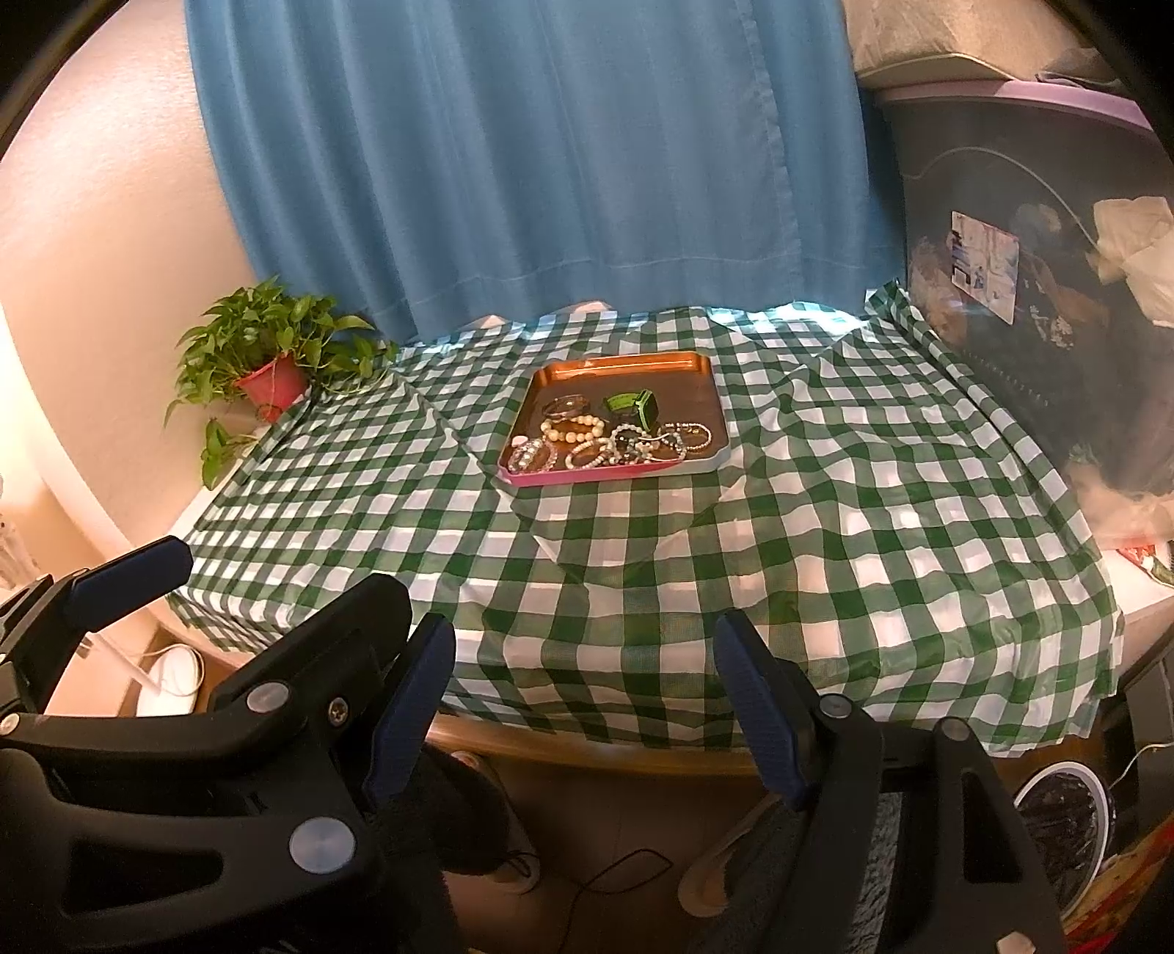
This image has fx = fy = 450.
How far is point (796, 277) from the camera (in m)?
0.608
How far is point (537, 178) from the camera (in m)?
0.621
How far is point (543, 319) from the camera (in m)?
0.805
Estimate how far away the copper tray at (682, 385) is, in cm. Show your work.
True size ≈ 25.5 cm
Edges: (512, 426), (721, 409)
Apparent size = √((721 − 512)² + (426 − 409)²) = 210 px
Distance from the camera = focal length × true size / apparent size = 450 × 25.5 / 210 = 54.6 cm
